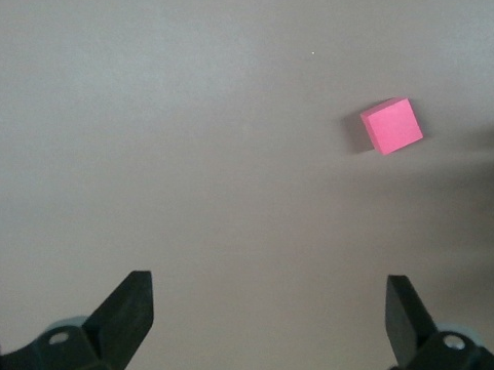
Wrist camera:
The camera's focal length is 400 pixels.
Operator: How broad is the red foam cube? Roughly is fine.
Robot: 66 mm
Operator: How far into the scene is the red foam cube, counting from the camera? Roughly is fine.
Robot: 538 mm
